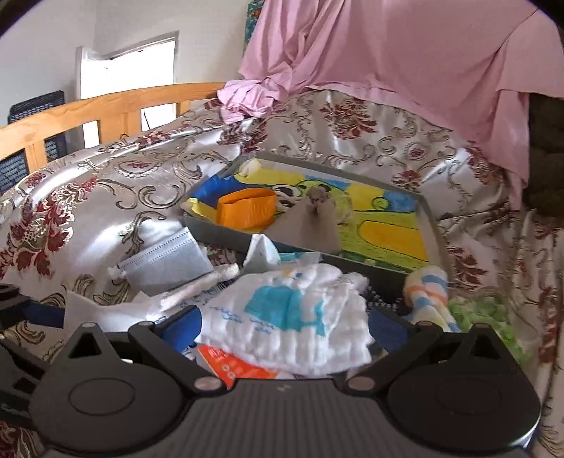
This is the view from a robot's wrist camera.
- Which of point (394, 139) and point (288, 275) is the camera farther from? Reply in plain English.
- point (394, 139)
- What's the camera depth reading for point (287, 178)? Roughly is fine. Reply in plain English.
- It's 49 cm away.
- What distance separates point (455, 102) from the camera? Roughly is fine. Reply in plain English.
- 68 cm.
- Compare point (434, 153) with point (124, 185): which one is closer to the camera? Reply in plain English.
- Point (124, 185) is the nearer one.
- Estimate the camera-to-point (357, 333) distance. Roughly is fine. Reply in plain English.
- It's roughly 16 cm from the lens.
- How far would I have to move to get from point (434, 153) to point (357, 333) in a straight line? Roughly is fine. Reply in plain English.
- Around 50 cm, point to point.
